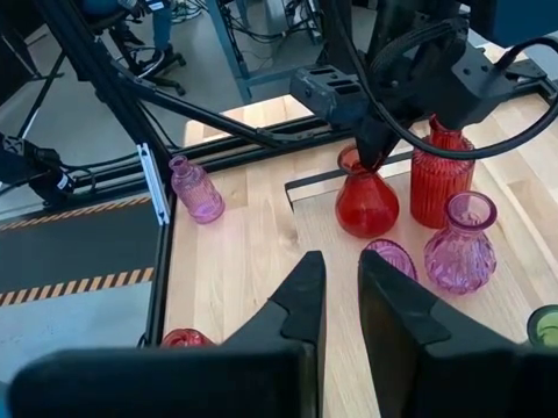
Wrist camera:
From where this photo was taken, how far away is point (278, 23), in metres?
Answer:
2.43
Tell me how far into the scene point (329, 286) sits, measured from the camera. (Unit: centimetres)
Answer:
40
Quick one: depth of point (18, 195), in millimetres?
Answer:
2267
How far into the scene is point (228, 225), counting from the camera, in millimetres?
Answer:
669
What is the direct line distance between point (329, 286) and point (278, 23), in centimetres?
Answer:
241
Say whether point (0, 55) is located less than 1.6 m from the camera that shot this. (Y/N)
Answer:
N
